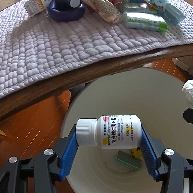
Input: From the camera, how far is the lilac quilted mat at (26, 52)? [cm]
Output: approximately 13.4 centimeters
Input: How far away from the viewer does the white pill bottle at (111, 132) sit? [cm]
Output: approximately 9.3 centimeters
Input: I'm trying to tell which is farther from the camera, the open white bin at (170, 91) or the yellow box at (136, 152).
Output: the yellow box
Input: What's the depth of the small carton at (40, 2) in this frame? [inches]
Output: approximately 5.7 inches
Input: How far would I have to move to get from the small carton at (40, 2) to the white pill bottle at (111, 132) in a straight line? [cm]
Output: approximately 22.5 centimeters
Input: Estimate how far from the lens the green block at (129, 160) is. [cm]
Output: approximately 37.7 centimeters
